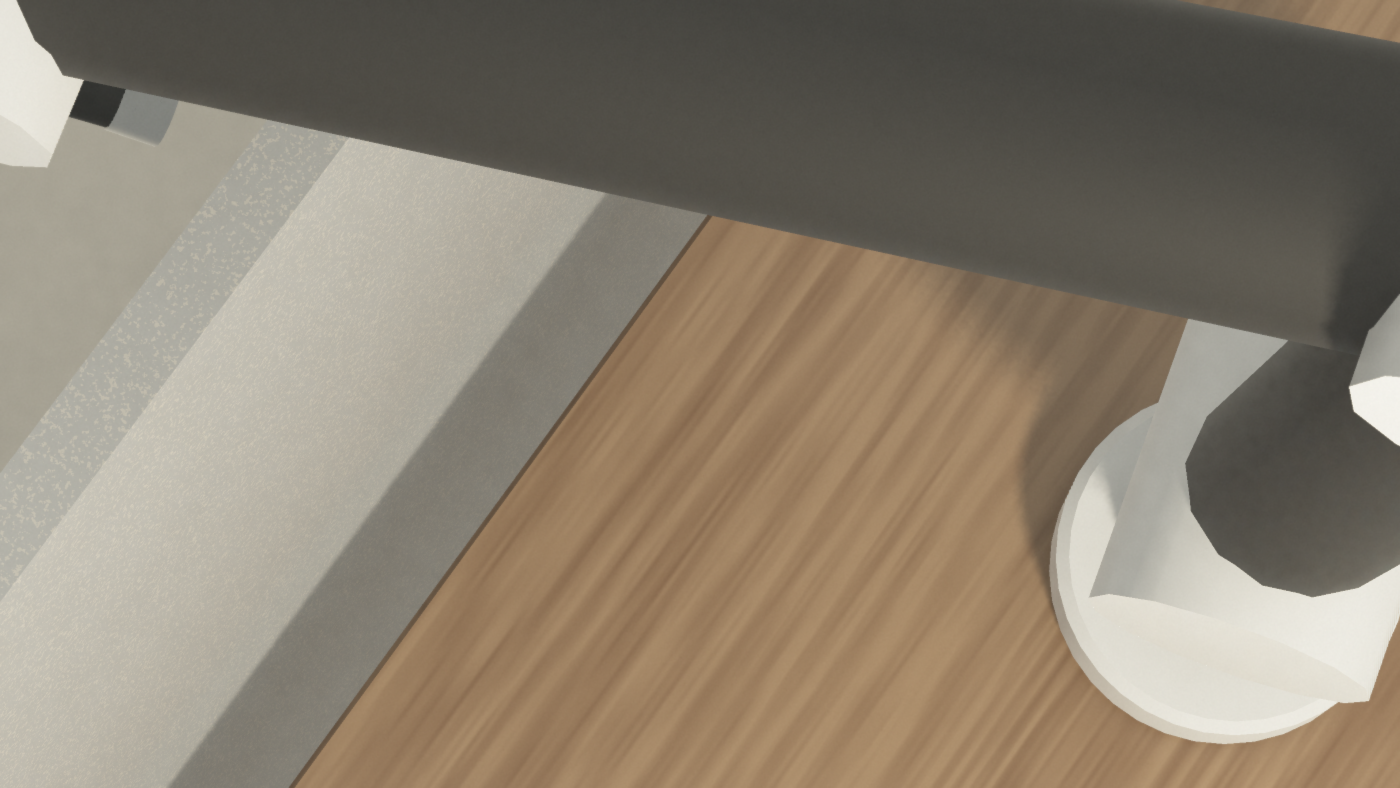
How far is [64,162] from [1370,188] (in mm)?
1526

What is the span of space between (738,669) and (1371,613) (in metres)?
0.252

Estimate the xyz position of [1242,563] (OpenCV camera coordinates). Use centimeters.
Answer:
(15.4, 4.8, 112.1)

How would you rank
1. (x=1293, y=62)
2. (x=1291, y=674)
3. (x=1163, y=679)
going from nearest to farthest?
(x=1293, y=62) < (x=1291, y=674) < (x=1163, y=679)

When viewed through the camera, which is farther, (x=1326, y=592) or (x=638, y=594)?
(x=638, y=594)

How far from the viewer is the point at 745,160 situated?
0.850 m

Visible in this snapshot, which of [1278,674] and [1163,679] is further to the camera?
[1163,679]

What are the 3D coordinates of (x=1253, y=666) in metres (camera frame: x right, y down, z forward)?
(0.166, 0.082, 1.180)

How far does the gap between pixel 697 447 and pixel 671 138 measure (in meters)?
0.481

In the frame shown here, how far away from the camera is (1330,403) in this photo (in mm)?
952

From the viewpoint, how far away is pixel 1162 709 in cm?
127.7

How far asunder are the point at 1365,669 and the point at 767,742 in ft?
0.788

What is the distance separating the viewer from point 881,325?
1336 mm

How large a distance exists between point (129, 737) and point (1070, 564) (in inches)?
12.13

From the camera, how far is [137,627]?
115.2cm

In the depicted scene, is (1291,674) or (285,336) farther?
(1291,674)

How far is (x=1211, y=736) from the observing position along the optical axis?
1.287 m

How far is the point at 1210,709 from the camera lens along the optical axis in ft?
4.185

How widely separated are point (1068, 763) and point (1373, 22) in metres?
0.277

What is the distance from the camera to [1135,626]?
1.188m

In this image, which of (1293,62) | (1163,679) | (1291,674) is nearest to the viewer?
(1293,62)

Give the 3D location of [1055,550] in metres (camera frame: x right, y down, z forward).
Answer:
(0.117, 0.051, 1.295)

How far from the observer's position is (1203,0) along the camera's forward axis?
53.45 inches
